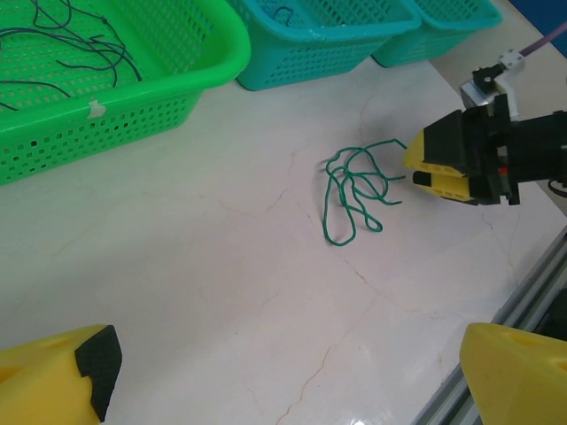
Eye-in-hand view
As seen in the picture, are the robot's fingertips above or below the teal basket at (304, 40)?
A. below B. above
A

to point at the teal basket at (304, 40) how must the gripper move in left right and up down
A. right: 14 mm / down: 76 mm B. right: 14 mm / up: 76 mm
B

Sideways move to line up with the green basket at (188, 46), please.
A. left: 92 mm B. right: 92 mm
A

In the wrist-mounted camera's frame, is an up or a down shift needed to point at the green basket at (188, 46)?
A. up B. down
A

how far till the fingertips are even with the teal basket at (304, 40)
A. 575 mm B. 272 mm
B

